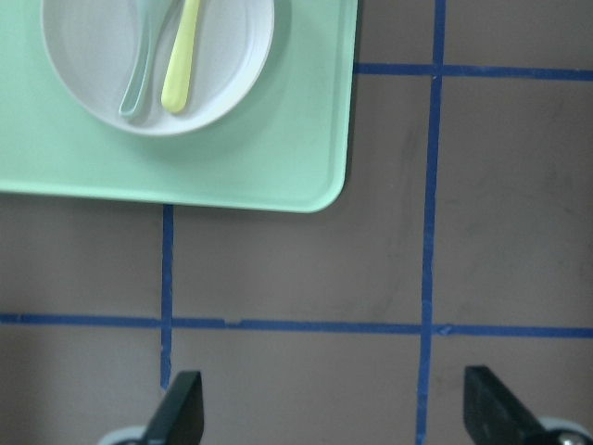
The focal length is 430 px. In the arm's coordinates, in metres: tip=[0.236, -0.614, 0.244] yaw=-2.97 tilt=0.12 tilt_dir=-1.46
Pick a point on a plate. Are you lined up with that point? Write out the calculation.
Plate: pixel (91, 36)
Where the gripper would land: (312, 289)
Error right in the image ≈ -0.194 m
Error up in the image ≈ 0.235 m
Image right, in the arm's axes = (cos(yaw), sin(yaw)) = (cos(-2.97), sin(-2.97)) = (-0.985, -0.171)
Image up, in the arm's axes = (-sin(yaw), cos(yaw)) = (0.171, -0.985)
Move = error right · image right + error up · image up = -0.194 · (-0.985, -0.171) + 0.235 · (0.171, -0.985) = (0.231, -0.198) m
Target = tip + move = (0.236, -0.614) + (0.231, -0.198) = (0.467, -0.812) m
Length of the move = √(0.231² + (-0.198)²) = 0.304 m
Lined up (within 0.02 m)? 0.304 ≥ 0.02, so no
